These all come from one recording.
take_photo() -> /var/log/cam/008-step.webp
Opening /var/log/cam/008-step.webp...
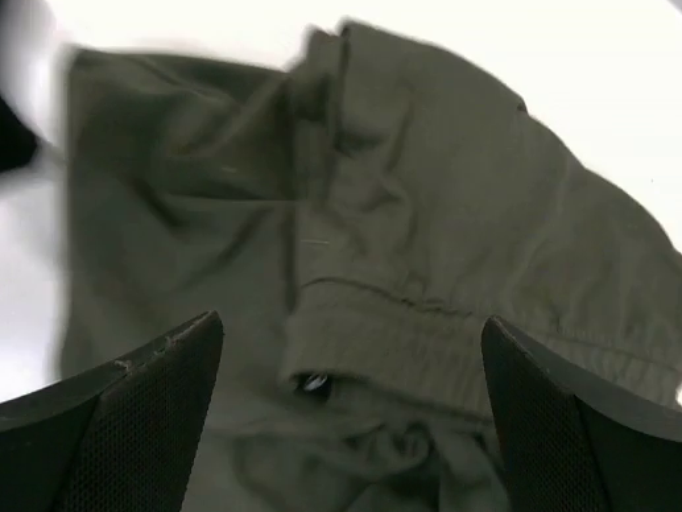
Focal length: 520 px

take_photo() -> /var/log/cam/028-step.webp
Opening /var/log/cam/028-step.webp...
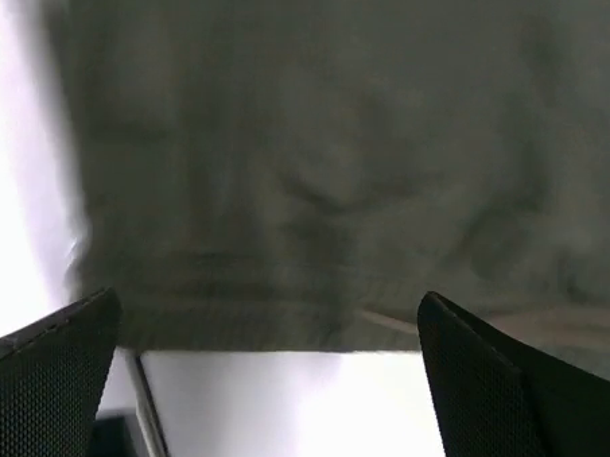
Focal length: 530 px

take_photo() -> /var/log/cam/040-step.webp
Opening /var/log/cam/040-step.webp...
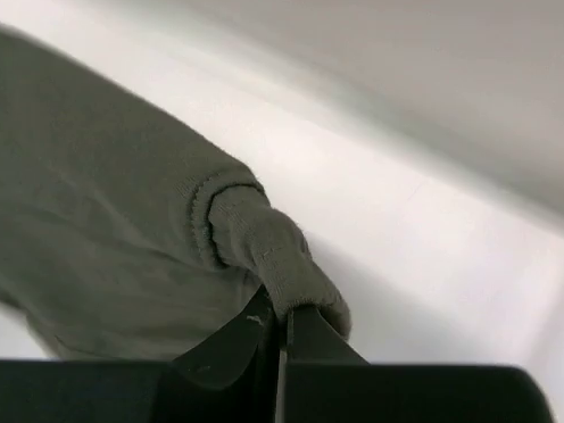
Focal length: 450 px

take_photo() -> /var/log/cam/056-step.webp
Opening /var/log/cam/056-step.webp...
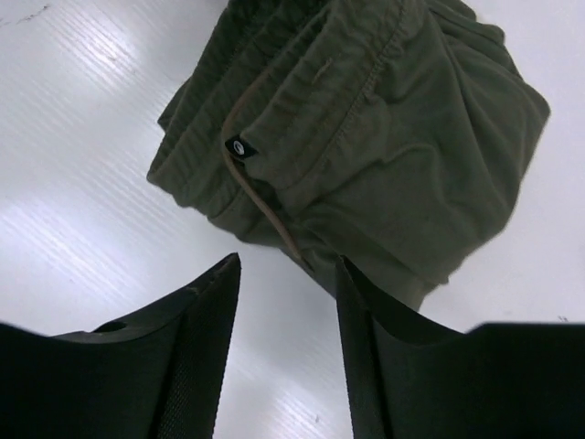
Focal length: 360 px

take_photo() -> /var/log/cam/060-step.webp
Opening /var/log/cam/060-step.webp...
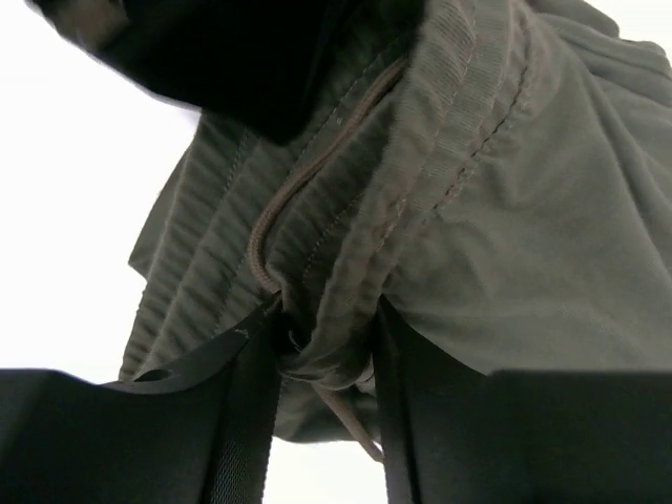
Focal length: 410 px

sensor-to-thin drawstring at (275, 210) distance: 132 millimeters
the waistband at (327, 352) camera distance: 123 millimeters
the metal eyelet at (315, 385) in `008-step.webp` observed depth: 244 millimeters
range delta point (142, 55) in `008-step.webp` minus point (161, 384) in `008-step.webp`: 195 millimeters
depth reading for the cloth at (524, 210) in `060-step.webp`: 144 millimeters
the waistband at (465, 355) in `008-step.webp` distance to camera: 232 millimeters
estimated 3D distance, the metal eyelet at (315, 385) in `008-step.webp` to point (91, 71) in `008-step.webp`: 210 millimeters
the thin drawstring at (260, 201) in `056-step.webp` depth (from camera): 228 millimeters
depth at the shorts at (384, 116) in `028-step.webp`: 265 millimeters
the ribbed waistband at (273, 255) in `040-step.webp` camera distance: 134 millimeters
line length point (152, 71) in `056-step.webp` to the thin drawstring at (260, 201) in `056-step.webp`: 129 millimeters
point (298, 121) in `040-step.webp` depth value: 502 millimeters
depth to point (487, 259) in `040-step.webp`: 460 millimeters
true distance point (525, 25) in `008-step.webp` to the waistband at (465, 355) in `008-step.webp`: 221 millimeters
